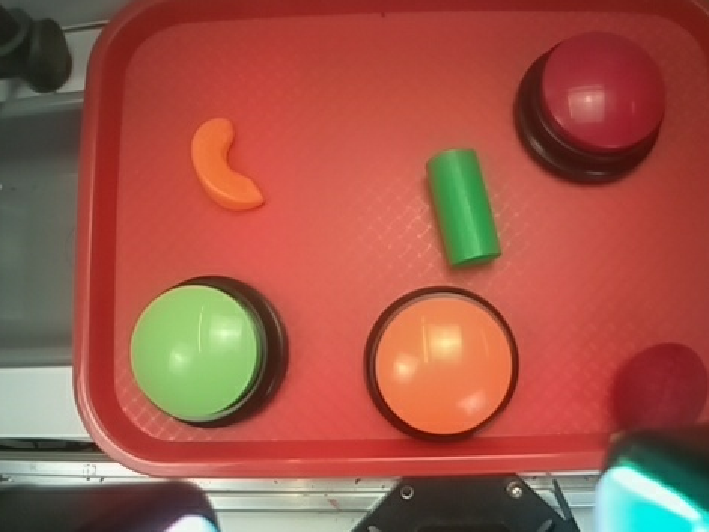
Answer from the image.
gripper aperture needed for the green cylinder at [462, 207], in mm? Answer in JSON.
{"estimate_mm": 32}
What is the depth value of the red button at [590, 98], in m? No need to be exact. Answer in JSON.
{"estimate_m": 0.28}
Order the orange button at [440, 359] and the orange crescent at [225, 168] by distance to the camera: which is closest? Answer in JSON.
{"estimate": "orange button"}
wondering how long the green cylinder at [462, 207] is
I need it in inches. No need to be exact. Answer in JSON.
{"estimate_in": 3}
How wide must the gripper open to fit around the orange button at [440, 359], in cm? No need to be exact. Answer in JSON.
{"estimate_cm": 8}
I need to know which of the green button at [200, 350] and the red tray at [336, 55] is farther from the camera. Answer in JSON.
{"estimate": "red tray"}
